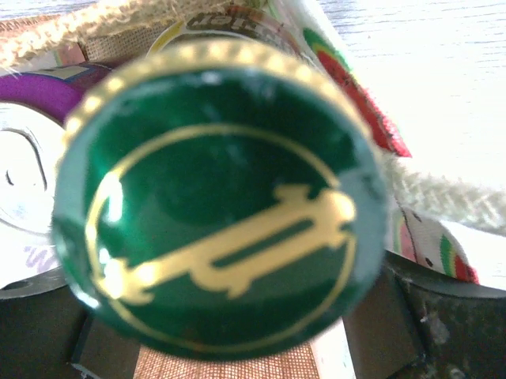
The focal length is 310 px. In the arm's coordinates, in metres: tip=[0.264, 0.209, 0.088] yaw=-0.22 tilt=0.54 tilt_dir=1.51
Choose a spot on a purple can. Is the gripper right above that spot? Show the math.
Purple can: pixel (22, 158)
Going straight down, the gripper lands at: (255, 182)
Gap right in the image: about -0.067 m
Gap up in the image: about 0.043 m
Image right, in the arm's axes = (cos(yaw), sin(yaw)) = (cos(-0.22), sin(-0.22)) = (0.976, -0.218)
Image up, in the arm's axes = (-sin(yaw), cos(yaw)) = (0.218, 0.976)
Move = gap right * image right + gap up * image up = -0.067 * (0.976, -0.218) + 0.043 * (0.218, 0.976) = (-0.056, 0.057) m
Target = tip + move = (0.264, 0.209) + (-0.056, 0.057) = (0.208, 0.266) m
Distance to move = sqrt((-0.056)^2 + 0.057^2) = 0.080 m
Lined up (within 0.02 m)? 0.080 >= 0.02, so no
